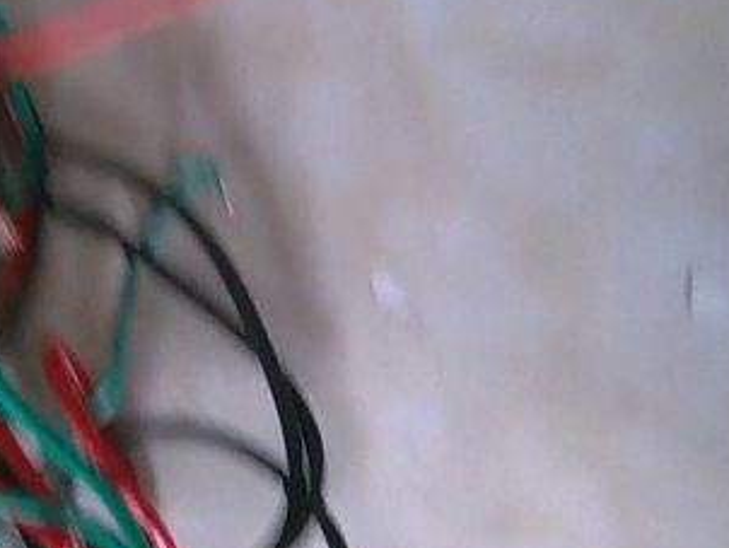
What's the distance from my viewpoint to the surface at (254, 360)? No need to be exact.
18 centimetres.
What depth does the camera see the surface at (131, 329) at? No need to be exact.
18 centimetres.
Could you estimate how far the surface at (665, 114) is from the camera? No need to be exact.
16 centimetres.
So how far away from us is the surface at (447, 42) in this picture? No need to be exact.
17 centimetres.
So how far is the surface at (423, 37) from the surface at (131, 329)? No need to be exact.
8 centimetres.
